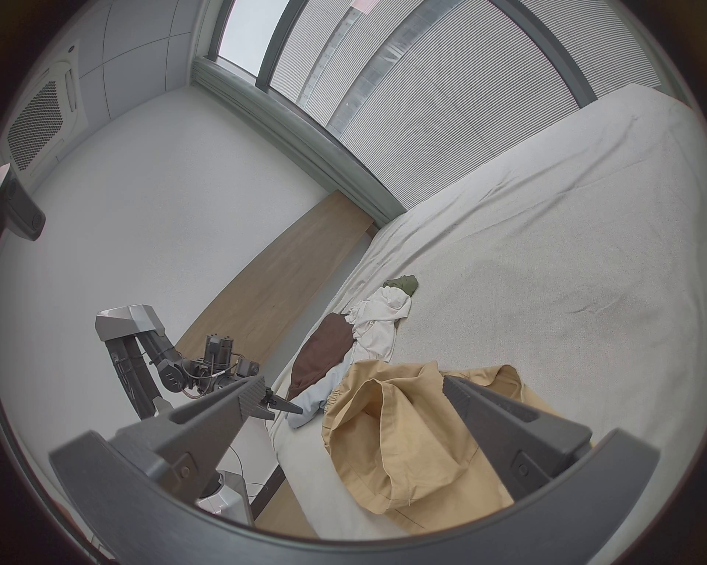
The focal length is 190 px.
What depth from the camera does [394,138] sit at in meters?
1.04

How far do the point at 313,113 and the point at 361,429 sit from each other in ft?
5.81

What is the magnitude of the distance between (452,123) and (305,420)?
148.8cm

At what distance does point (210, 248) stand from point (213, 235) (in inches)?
3.41

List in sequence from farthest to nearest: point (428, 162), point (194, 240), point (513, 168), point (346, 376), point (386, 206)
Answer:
point (386, 206) > point (428, 162) > point (194, 240) > point (513, 168) > point (346, 376)

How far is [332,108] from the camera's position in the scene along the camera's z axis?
1.04m

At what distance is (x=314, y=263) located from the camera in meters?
1.14

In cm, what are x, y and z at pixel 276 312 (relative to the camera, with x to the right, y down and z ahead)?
(-39.7, 14.8, 94.9)

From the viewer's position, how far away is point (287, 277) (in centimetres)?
103.0

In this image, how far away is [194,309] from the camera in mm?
777

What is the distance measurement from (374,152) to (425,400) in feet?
4.71

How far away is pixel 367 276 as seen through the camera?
901 mm

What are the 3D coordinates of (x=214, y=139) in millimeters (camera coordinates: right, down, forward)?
(-1037, -1082, 1022)

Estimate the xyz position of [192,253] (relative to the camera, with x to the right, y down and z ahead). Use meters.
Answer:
(-0.859, -0.159, 0.832)

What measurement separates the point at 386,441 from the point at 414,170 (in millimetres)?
1381

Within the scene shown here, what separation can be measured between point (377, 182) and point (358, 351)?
1.18 m

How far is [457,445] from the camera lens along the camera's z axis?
154 millimetres

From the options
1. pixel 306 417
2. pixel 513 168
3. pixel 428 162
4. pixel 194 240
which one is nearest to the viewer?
pixel 306 417

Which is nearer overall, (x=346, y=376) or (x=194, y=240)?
(x=346, y=376)

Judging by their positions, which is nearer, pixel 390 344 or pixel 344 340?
pixel 390 344

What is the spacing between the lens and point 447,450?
6.21 inches

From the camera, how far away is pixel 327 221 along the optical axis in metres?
1.27

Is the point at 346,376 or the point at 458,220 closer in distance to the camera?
the point at 346,376
